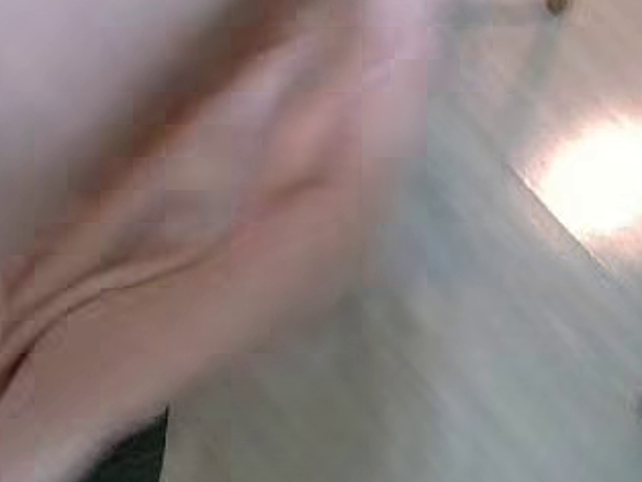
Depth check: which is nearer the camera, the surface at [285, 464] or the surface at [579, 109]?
The surface at [285, 464]
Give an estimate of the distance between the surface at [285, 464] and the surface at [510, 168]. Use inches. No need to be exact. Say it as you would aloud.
Twelve inches
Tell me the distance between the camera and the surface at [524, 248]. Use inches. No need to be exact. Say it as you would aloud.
Twenty-six inches
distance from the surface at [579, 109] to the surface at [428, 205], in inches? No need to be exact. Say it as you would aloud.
Seven inches
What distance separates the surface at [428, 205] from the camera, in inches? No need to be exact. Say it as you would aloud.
Twenty-six inches
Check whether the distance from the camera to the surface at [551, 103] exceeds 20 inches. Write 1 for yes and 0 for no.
1
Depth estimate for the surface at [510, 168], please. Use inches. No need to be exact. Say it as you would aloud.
Twenty-seven inches
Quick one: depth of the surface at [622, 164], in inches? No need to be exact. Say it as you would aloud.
Twenty-eight inches
